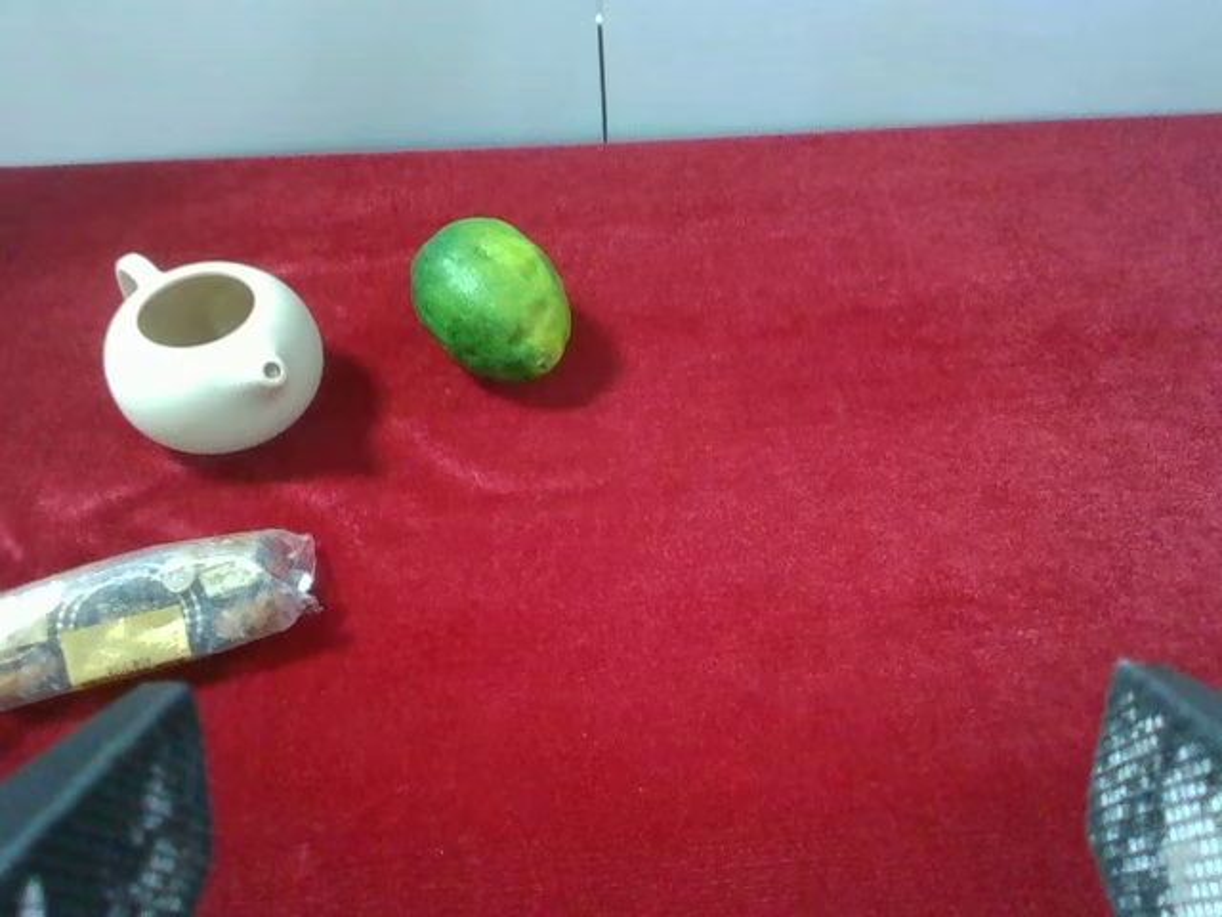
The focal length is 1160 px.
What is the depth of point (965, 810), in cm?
40.0
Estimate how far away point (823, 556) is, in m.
0.47
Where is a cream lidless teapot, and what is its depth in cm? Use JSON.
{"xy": [207, 356], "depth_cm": 47.0}
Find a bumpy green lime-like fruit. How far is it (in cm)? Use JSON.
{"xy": [491, 298], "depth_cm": 49.7}
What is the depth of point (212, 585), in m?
0.43
